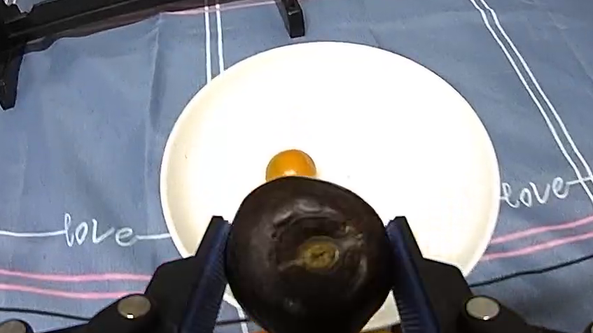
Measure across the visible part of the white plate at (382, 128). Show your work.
Real size ≈ 25.9 cm
Edges: (166, 142), (497, 165)
Apparent size = √((497 - 166)² + (165 - 142)²) = 332 px
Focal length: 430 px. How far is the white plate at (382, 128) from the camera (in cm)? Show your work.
Depth = focal length × real size / apparent size = 430 × 25.9 / 332 = 33.5 cm
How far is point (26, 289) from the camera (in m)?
0.265
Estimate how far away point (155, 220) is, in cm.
31.3
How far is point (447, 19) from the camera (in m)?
0.453
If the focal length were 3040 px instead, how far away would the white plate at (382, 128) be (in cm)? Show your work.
Depth = focal length × real size / apparent size = 3040 × 25.9 / 332 = 237.2 cm
